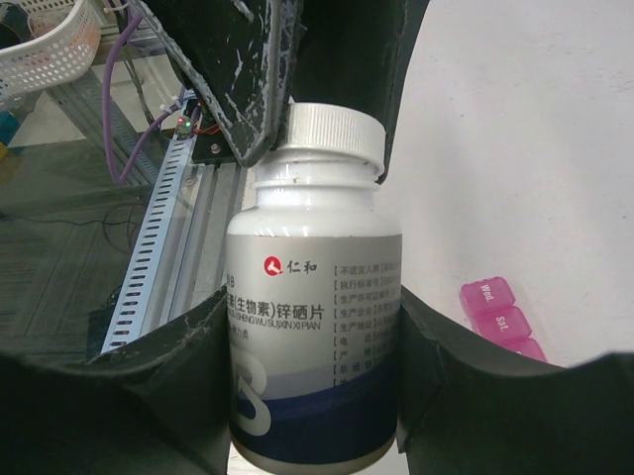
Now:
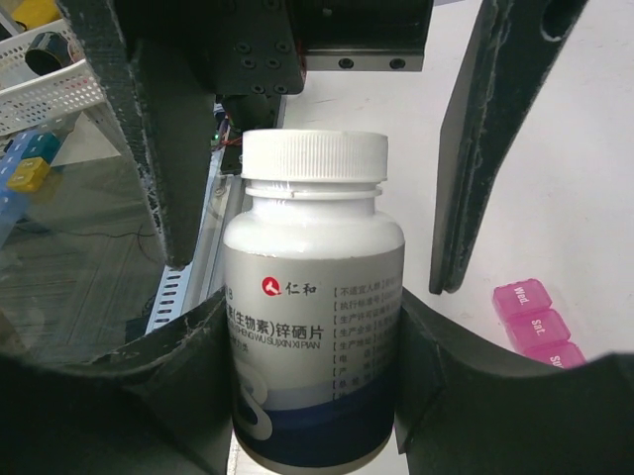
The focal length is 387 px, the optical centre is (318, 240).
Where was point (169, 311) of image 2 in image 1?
[135, 303]
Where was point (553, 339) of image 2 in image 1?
[515, 335]
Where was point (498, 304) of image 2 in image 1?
[465, 300]
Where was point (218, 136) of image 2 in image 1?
[190, 123]
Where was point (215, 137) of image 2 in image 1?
[186, 124]
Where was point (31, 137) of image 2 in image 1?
out of view
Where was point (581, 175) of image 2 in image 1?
[547, 177]
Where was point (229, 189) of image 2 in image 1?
[200, 179]
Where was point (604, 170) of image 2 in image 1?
[568, 173]
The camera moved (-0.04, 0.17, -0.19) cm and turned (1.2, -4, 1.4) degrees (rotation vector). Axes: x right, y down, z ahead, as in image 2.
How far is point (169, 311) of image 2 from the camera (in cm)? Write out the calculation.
Same point in image 1: (135, 303)
Lens distortion: small
Without the rotation = (135, 303) rotated by (-1.2, 4, -1.4) degrees = (168, 313)
Disparity in y = 313 − 311 = 2 px, too small to triangulate
Estimated depth ≈ 42.4 cm
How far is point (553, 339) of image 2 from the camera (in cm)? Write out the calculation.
Same point in image 1: (515, 335)
Lens distortion: small
Without the rotation = (515, 335) rotated by (-1.2, 4, -1.4) degrees = (554, 342)
Disparity in y = 342 − 339 = 3 px, too small to triangulate
Estimated depth ≈ 29.6 cm
